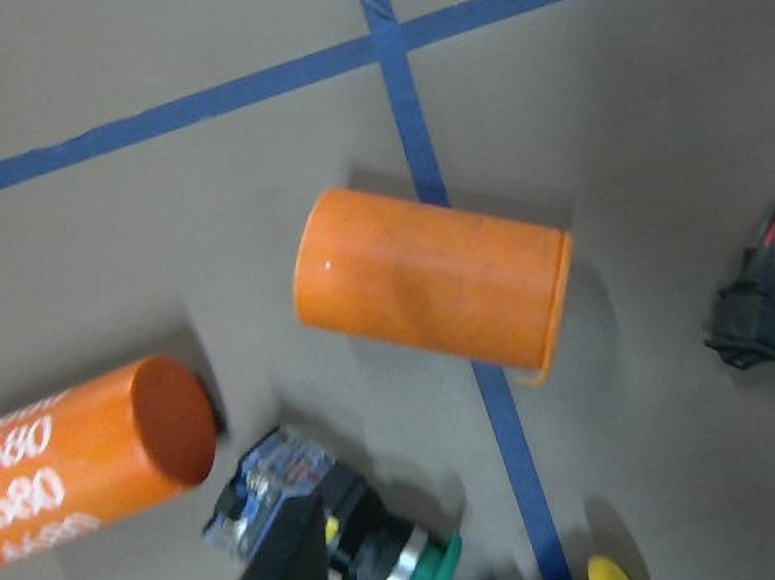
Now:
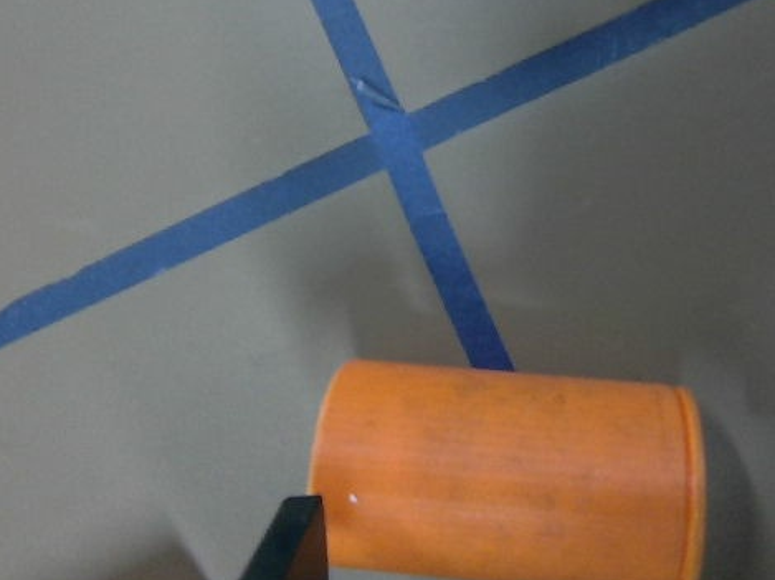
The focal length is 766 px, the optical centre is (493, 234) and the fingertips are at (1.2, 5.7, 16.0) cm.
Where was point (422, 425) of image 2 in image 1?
[381, 224]
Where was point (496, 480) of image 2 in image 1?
[426, 263]
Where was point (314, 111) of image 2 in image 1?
[332, 14]
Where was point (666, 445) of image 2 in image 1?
[544, 258]
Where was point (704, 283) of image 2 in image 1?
[596, 168]
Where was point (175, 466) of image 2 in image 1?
[195, 267]
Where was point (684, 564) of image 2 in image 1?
[545, 341]
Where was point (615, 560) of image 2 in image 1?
[499, 332]
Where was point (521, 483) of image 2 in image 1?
[442, 267]
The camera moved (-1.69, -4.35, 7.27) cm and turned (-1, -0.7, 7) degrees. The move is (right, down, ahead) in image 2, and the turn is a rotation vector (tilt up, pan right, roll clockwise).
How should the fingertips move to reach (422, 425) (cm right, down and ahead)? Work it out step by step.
Match in image 1: (381, 224)
Lens distortion: small
Without the rotation = (381, 224) rotated by (1, 0.7, -7) degrees = (389, 224)
Parallax in y = 224 - 425 = -201 px
Pixels from centre = 224 - 234 = -10 px
Depth = (focal length * move down - pixels from centre * move ahead) / parallax = (766 * (-4.35) - (-10) * 7.27) / (-201) = (-3332.1 - (-72.7)) / (-201) = -3259.4 / (-201) = 16.2 cm
Right of the camera = (x - centre x) * depth / focal length = (422 - 493) * 16.2 / 766 = -1.5 cm
Down from the camera = (y - centre y) * depth / focal length = (425 - 234) * 16.2 / 766 = 4.0 cm
From the fingertips = (right, down, depth) - fingertips = (-1.5, 4.0, 16.2) - (1.2, 5.7, 16.0) = (-2.7, -1.7, 0.2) cm
Is that point where the fingertips would close? maybe
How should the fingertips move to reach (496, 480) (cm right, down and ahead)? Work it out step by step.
Match in image 1: (426, 263)
Lens distortion: small
Without the rotation = (426, 263) rotated by (1, 0.7, -7) degrees = (439, 257)
Parallax in y = 257 - 480 = -223 px
Pixels from centre = 257 - 234 = 23 px
Depth = (focal length * move down - pixels from centre * move ahead) / parallax = (766 * (-4.35) - 23 * 7.27) / (-223) = (-3332.1 - 167.21) / (-223) = -3499.31 / (-223) = 15.7 cm
Right of the camera = (x - centre x) * depth / focal length = (496 - 493) * 15.7 / 766 = 0.1 cm
Down from the camera = (y - centre y) * depth / focal length = (480 - 234) * 15.7 / 766 = 5.0 cm
From the fingertips = (right, down, depth) - fingertips = (0.1, 5.0, 15.7) - (1.2, 5.7, 16.0) = (-1.1, -0.7, -0.3) cm
Is that point where the fingertips would close? yes
